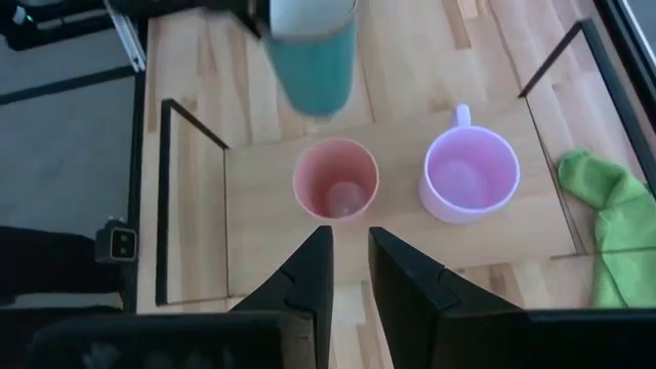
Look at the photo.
Suppose I mirror this picture across its vertical axis. Would the handle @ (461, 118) then appear on the left or right? Return JSON.
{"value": "left"}
Which direction, as seen by the camera, would carry the pink cup @ (469, 177) toward the salmon-pink cup @ (335, 170) rather than away from it: right or left? Return JSON.
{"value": "left"}
To place a caption next to the handle inside the gap between the handle and the gripper, should it sit to the right or left of the handle? Return JSON.
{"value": "left"}
From the camera's angle, does the salmon-pink cup @ (335, 170) head right if it's pushed at the pink cup @ (469, 177)? Return JSON.
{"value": "yes"}
